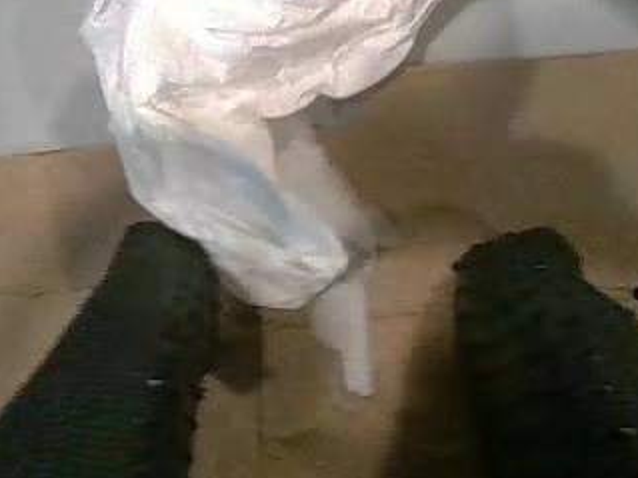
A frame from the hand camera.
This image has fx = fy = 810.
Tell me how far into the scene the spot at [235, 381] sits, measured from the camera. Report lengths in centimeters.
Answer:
9.9 cm
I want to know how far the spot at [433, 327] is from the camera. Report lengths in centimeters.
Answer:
10.1 cm
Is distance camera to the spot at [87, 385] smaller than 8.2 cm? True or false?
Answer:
True
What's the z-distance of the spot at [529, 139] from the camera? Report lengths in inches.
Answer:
4.3 in
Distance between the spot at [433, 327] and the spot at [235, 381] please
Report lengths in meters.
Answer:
0.025 m
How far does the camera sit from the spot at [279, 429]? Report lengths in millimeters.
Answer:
96 mm
